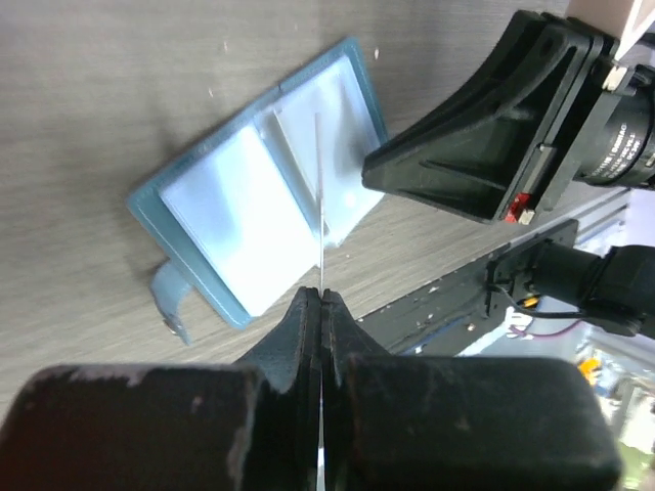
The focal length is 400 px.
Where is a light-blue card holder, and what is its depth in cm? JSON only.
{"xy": [230, 210], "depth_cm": 20.7}
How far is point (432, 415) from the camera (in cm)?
3.1
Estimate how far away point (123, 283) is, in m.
0.20
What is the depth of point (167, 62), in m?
0.18
